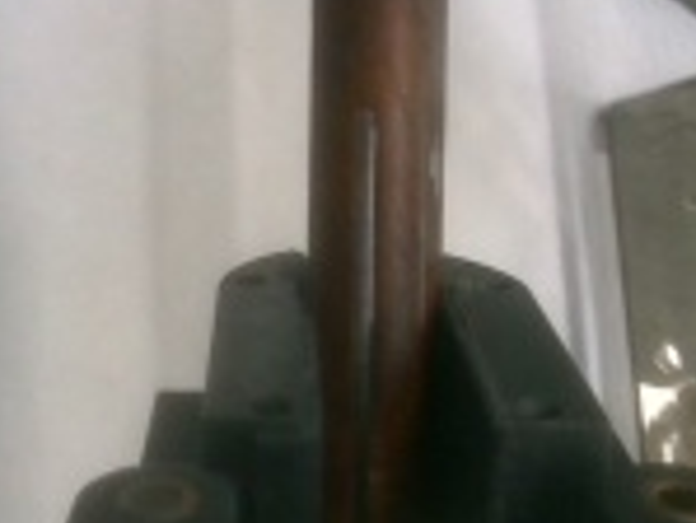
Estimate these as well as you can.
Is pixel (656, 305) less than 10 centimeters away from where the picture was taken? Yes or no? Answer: No
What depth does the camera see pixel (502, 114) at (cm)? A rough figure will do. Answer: That's 24 centimeters.
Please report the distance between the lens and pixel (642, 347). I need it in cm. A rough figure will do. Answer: That's 26 centimeters.
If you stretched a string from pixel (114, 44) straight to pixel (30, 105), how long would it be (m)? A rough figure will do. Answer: I'd say 0.02 meters.
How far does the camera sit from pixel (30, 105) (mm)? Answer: I'd estimate 139 millimeters.
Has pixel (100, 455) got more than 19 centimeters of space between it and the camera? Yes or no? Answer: No
